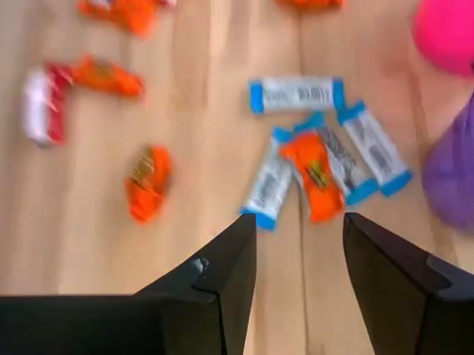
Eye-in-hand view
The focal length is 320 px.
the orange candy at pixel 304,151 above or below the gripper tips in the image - above
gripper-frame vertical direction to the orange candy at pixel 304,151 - down
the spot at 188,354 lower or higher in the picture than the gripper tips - lower
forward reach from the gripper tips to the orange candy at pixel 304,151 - 18.9 centimetres
